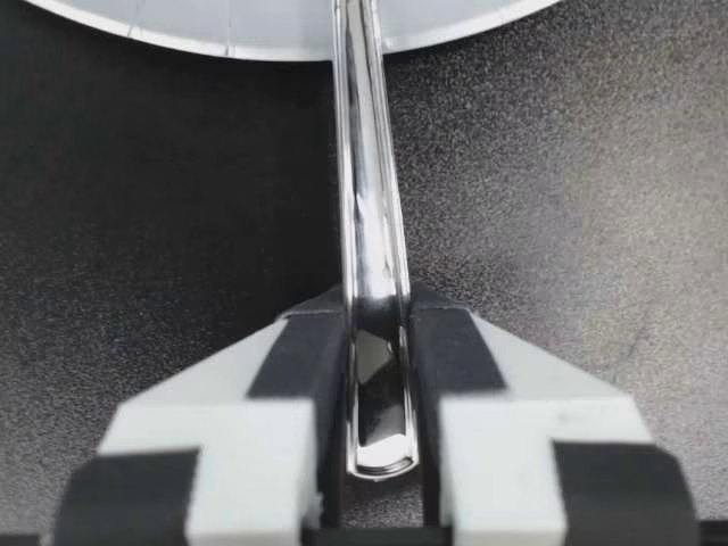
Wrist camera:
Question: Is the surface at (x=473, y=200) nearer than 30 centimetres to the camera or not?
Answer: yep

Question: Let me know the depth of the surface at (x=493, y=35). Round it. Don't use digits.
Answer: seventeen centimetres

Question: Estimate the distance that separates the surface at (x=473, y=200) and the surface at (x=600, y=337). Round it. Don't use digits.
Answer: four centimetres

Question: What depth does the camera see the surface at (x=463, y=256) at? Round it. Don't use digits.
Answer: seventeen centimetres

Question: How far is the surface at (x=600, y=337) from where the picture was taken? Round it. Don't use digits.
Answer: seventeen centimetres

